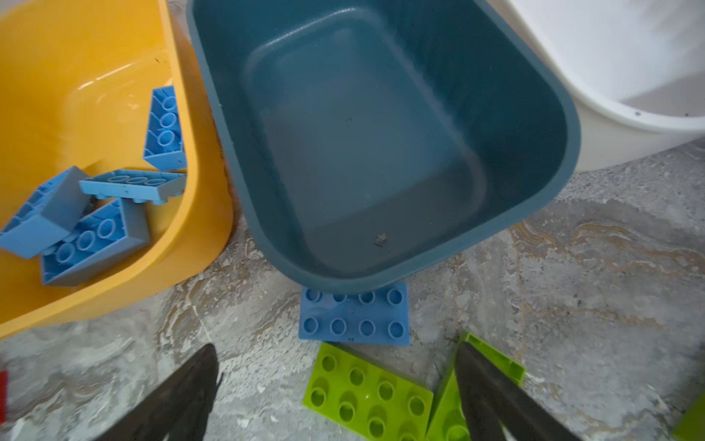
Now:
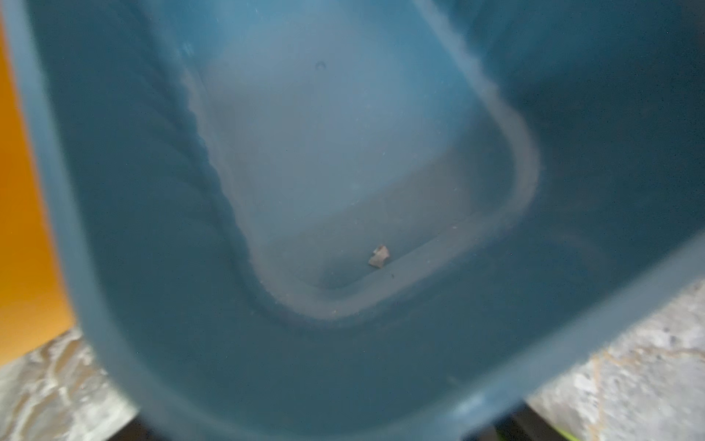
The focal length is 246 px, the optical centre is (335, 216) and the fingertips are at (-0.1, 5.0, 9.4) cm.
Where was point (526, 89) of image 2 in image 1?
[479, 138]
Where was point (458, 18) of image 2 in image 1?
[439, 90]
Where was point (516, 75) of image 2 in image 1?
[473, 128]
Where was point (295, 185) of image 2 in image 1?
[329, 194]
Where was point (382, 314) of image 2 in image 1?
[380, 270]
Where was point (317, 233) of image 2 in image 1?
[342, 224]
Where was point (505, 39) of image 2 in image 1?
[465, 106]
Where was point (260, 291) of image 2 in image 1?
[309, 254]
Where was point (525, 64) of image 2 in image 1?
[477, 122]
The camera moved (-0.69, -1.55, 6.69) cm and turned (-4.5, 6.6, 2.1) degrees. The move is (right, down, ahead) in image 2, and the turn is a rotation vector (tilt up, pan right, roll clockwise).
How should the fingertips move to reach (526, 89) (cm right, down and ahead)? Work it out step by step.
In image 1: (479, 138)
Lens distortion: small
With the camera's turn undone = (479, 138) rotated by (4.5, -6.6, -2.1) degrees = (443, 117)
Shift in x = 443 - 526 = -83 px
Pixels from centre = 443 - 335 = 108 px
Depth = (focal length * move right - pixels from centre * move ahead) / shift = (246 * (-0.69) - 108 * 6.69) / (-83) = (-169.74 - 722.52) / (-83) = -892.26 / (-83) = 10.8 cm
Right of the camera ~ 8.4 cm
Down from the camera ~ -5.2 cm
From the fingertips = (right, down, depth) - fingertips = (8.4, -5.2, 10.8) - (-0.1, 5.0, 9.4) = (8.5, -10.2, 1.4) cm
Between the fingers? no
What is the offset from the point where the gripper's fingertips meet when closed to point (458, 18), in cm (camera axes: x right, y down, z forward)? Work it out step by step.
In image 1: (439, 90)
Lens distortion: small
With the camera's turn undone = (439, 90) rotated by (4.5, -6.6, -2.1) degrees = (406, 67)
Shift in x = 406 - 458 = -52 px
Pixels from centre = 406 - 335 = 71 px
Depth = (focal length * move right - pixels from centre * move ahead) / shift = (246 * (-0.69) - 71 * 6.69) / (-52) = (-169.74 - 474.99) / (-52) = -644.73 / (-52) = 12.4 cm
Right of the camera ~ 6.3 cm
Down from the camera ~ -9.3 cm
From the fingertips = (right, down, depth) - fingertips = (6.3, -9.3, 12.4) - (-0.1, 5.0, 9.4) = (6.4, -14.3, 3.0) cm
Between the fingers? no
